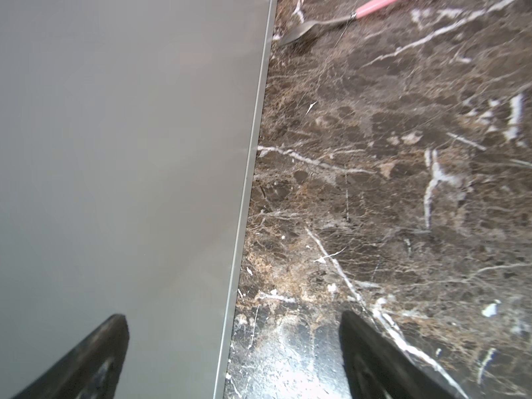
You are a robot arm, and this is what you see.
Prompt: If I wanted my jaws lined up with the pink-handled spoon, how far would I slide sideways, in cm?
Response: Right: 14.1 cm.

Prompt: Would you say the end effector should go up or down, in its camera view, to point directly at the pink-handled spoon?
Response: Up.

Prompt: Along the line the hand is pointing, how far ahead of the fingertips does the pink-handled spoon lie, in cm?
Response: 28.5 cm.

